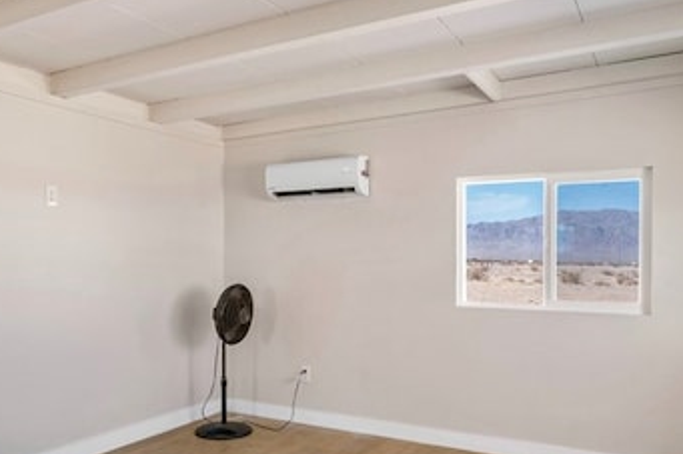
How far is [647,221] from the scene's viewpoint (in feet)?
11.7

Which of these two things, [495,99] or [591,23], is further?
[495,99]

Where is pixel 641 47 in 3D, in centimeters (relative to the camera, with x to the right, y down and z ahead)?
(162, -96, 330)

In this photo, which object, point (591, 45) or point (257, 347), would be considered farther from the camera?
point (257, 347)

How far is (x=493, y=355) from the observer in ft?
12.8

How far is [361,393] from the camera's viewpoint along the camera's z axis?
4.35m

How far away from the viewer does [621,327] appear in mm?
3545

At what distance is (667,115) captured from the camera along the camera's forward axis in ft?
11.5

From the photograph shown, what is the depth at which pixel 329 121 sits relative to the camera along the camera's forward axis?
451 cm

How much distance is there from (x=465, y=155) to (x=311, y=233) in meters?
1.34

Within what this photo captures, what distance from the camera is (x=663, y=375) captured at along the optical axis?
3416 mm

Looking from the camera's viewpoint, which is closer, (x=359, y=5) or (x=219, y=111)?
(x=359, y=5)

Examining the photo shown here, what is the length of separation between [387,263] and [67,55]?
2462 mm

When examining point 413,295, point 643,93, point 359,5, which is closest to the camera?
point 359,5

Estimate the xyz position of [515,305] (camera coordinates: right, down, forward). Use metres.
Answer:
(1.16, 0.53, 3.93)

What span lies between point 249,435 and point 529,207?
102 inches

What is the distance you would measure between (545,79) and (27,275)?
3403 mm

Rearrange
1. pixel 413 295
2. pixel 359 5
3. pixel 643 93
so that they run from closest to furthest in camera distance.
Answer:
pixel 359 5, pixel 643 93, pixel 413 295

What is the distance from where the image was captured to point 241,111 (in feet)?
13.6

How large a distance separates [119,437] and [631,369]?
3.37 m

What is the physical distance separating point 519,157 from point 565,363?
4.44ft

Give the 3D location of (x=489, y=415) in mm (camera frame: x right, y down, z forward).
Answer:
(993, 1273, 3873)

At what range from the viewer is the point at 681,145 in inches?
136
